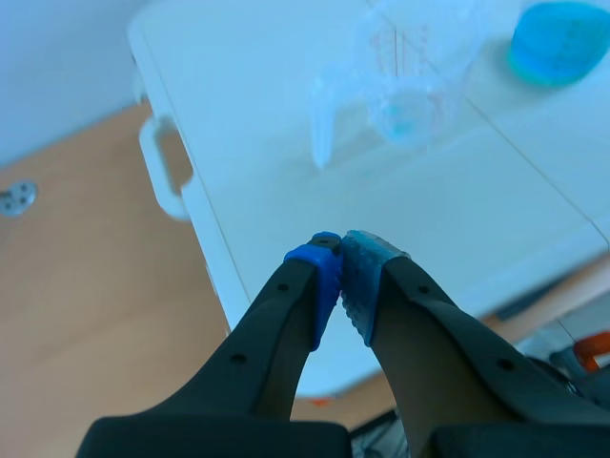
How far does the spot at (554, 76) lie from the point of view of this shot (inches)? around 12.8 in
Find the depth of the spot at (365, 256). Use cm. around 11.1 cm
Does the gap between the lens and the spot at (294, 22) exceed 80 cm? no
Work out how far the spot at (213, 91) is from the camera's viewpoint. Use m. around 0.405 m
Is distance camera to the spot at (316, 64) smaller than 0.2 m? no
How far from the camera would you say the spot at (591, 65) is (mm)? around 319 mm
